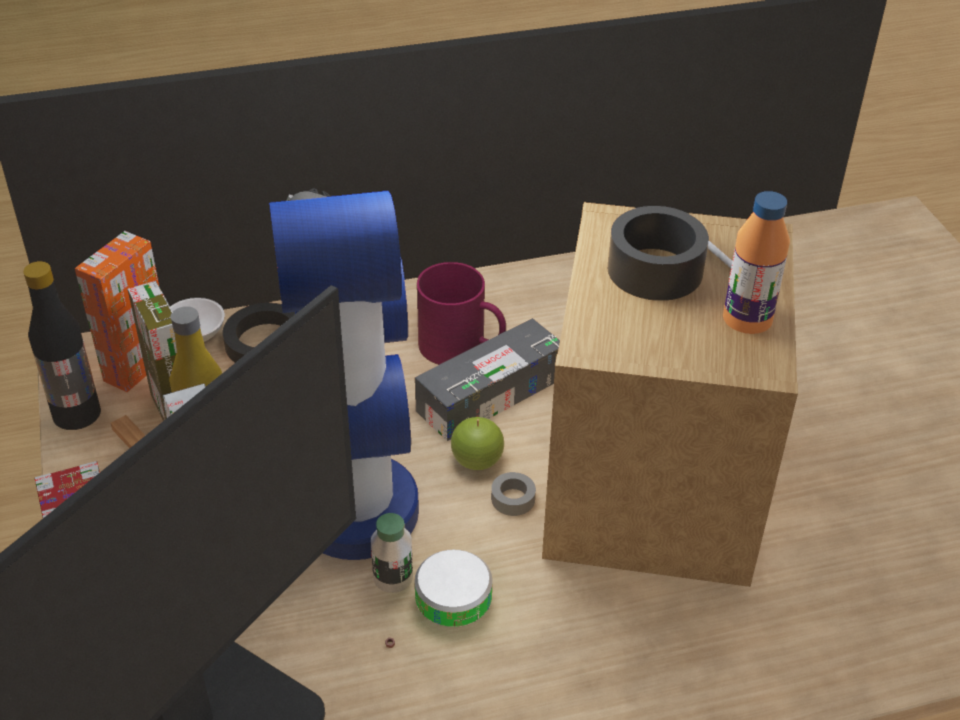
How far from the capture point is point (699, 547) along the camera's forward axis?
1.403 metres

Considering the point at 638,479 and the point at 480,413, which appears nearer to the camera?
the point at 638,479

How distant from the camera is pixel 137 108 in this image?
178.0 cm

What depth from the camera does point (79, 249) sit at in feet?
6.241

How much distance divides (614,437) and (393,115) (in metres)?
0.782

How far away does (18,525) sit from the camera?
2.646m

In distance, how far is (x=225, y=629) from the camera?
4.004 feet

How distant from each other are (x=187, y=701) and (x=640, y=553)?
1.678 feet

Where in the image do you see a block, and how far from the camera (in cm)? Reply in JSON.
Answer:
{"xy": [127, 431], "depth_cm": 158.6}

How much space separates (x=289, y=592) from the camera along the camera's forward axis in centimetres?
142.0

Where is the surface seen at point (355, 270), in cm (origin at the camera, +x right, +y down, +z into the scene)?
(-12.0, -8.7, 123.9)

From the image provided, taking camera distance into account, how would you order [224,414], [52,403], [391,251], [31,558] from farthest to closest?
[52,403] → [391,251] → [224,414] → [31,558]

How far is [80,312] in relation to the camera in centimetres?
197.6

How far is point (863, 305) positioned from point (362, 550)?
81.8cm

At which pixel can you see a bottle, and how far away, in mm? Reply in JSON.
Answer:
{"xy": [391, 554], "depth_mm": 1379}

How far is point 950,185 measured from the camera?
3.611 meters

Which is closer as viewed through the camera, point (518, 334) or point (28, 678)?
point (28, 678)

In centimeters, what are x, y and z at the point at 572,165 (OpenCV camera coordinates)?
(14.8, -31.1, 205.2)

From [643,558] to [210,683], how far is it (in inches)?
19.14
